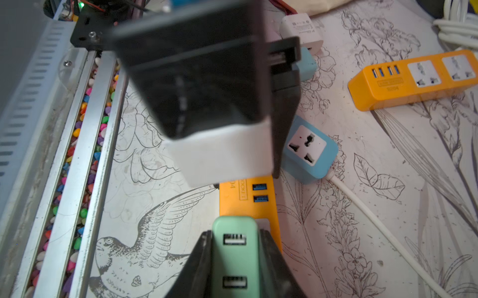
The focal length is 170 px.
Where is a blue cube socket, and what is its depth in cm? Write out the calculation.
Position in the image: (311, 150)
Endpoints: (291, 174), (320, 131)
Size in pixels = √((320 − 291)² + (174 − 131)²) = 52 px
Real size ≈ 5.6 cm
Depth = focal length × real size ÷ size in pixels = 170 × 5.6 ÷ 52 = 18.3 cm
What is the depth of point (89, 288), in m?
0.15
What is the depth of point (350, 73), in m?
0.27
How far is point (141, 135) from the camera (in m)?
0.21
